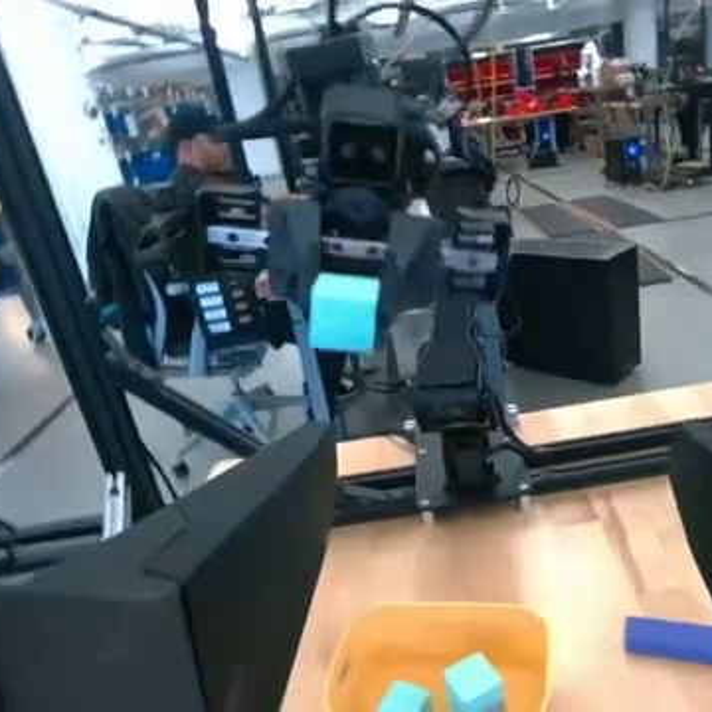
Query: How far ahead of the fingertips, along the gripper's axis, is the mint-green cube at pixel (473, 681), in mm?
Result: 219
